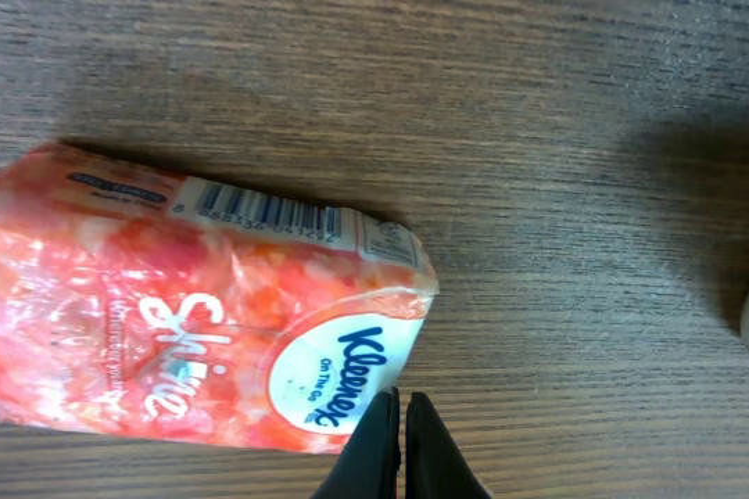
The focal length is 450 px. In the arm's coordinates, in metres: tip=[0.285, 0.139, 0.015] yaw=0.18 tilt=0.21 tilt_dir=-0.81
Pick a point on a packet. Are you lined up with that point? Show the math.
Packet: pixel (204, 307)
Where the gripper would land: (390, 324)
Offset right in the picture ≈ -0.034 m
Offset up in the picture ≈ 0.031 m
Picture right, in the arm's axes = (cos(yaw), sin(yaw)) = (cos(0.18), sin(0.18)) = (0.984, 0.179)
Picture up, in the arm's axes = (-sin(yaw), cos(yaw)) = (-0.179, 0.984)
Move = offset right · picture right + offset up · picture up = -0.034 · (0.984, 0.179) + 0.031 · (-0.179, 0.984) = (-0.039, 0.024) m
Goal = tip + move = (0.285, 0.139) + (-0.039, 0.024) = (0.246, 0.163) m
Length of the move = √((-0.039)² + 0.024²) = 0.046 m
Lined up (within 0.02 m)? 0.046 ≥ 0.02, so no
